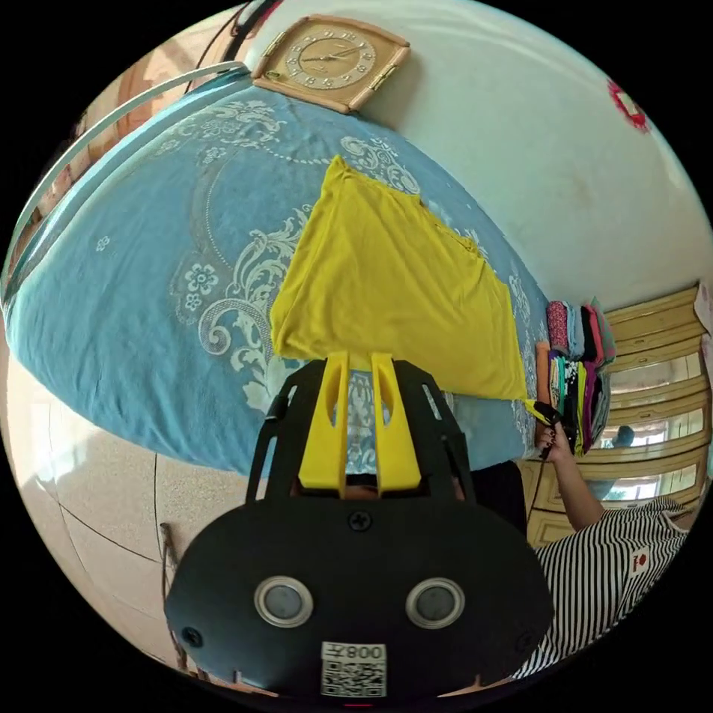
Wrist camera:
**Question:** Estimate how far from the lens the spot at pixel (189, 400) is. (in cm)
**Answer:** 20.4 cm

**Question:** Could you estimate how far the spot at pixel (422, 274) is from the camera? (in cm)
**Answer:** 42.2 cm

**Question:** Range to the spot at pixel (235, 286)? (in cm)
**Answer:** 25.9 cm

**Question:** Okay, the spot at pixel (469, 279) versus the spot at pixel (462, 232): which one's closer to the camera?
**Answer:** the spot at pixel (469, 279)

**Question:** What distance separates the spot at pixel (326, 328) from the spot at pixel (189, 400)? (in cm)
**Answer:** 20.5 cm

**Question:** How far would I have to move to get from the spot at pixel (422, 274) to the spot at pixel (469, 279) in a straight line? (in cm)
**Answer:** 24.1 cm

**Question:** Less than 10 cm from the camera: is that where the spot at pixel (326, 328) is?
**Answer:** nope

